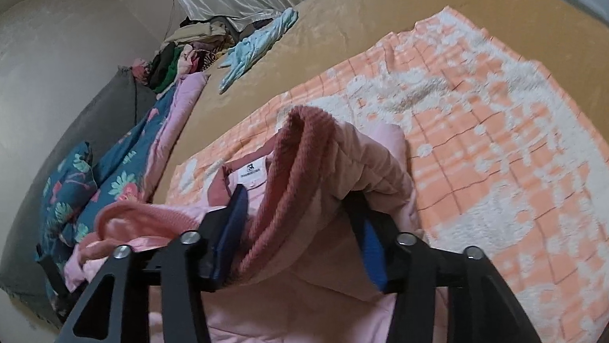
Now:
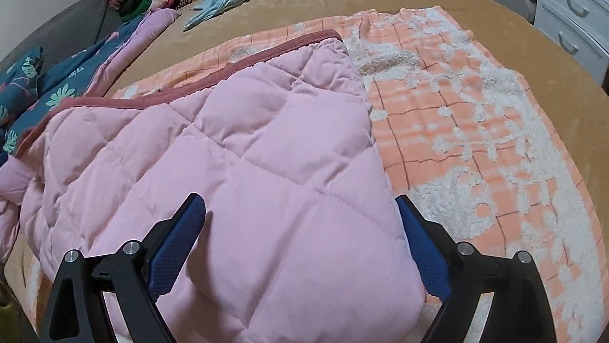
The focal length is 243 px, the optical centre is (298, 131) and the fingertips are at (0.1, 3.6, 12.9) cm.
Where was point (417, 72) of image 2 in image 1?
[448, 95]
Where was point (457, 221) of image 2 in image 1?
[502, 232]
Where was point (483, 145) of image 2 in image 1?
[518, 153]
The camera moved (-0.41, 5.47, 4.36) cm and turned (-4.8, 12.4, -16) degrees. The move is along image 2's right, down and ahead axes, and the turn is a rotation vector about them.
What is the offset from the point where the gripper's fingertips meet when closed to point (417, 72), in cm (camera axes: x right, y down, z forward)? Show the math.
Match in image 1: (448, 95)
Lens distortion: too large to triangulate
Depth by eye ≈ 30.0 cm
Right of the camera ≈ 16.4 cm
Down from the camera ≈ -8.1 cm
From the fingertips = (right, down, depth) − fingertips = (16.4, -8.1, 30.0) − (0.1, 3.6, 12.9) = (16.3, -11.7, 17.1) cm
Between the fingers? no
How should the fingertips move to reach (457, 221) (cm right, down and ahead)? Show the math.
Match in image 1: (502, 232)
Lens distortion: too large to triangulate
Depth by eye ≈ 16.0 cm
Right of the camera ≈ 13.2 cm
Down from the camera ≈ 7.5 cm
From the fingertips = (right, down, depth) − fingertips = (13.2, 7.5, 16.0) − (0.1, 3.6, 12.9) = (13.1, 3.9, 3.1) cm
Between the fingers? no
